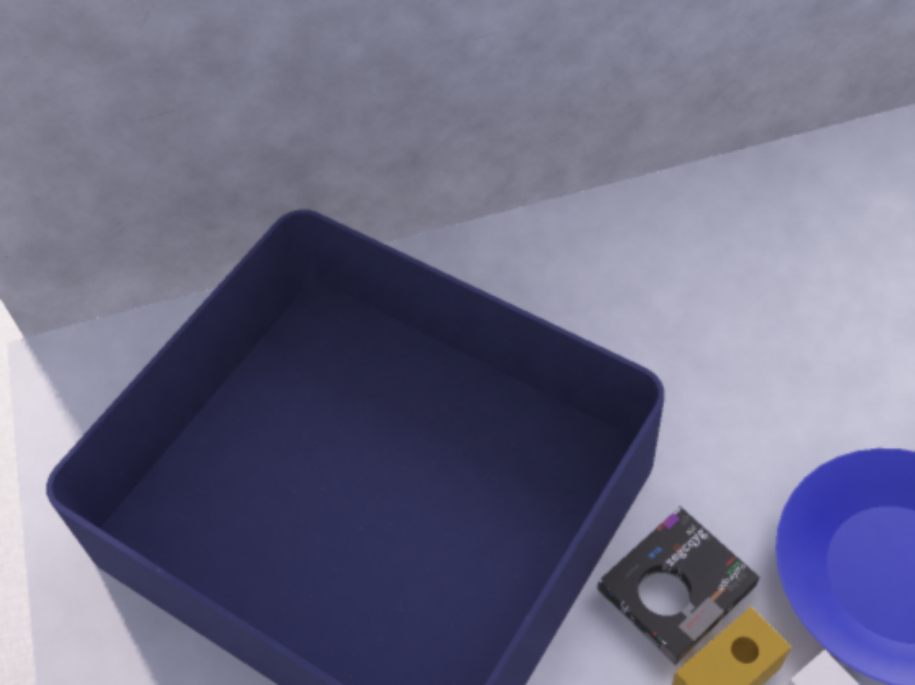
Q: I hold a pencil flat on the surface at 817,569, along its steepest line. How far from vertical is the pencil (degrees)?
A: 68°
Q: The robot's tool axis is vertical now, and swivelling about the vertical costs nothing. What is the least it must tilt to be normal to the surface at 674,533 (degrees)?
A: 0°
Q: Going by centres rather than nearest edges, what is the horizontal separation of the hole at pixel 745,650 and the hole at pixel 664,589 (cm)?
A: 8 cm
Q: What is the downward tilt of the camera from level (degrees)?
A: 56°
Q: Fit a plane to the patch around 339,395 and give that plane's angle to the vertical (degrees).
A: 90°
